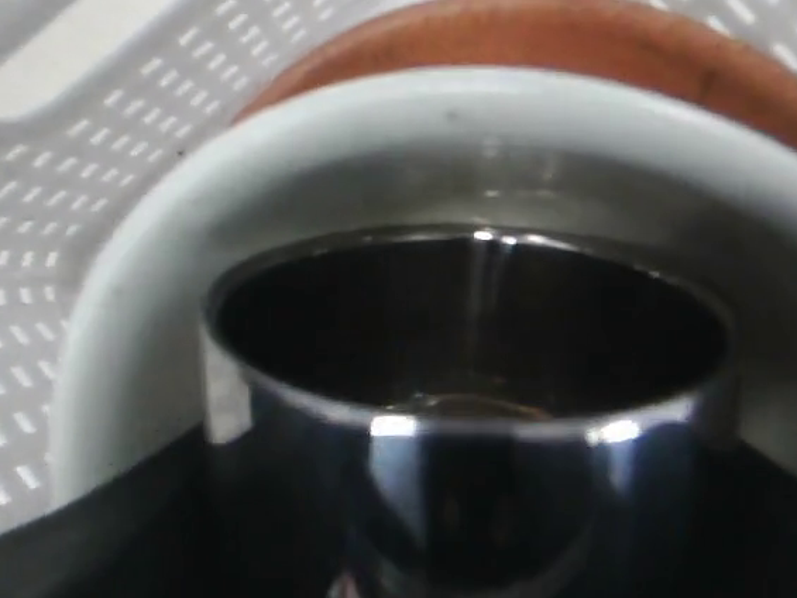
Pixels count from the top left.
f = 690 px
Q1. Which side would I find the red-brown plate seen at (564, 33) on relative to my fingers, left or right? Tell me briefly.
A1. Right!

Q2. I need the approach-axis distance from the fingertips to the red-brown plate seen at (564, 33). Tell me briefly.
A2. About 2.2 centimeters, forward only.

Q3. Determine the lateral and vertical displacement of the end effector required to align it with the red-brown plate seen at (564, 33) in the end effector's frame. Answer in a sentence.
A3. Move 1.8 centimeters right and 7.1 centimeters up.

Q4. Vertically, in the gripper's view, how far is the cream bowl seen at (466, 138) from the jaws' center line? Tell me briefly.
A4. A correction of 6.1 centimeters up.

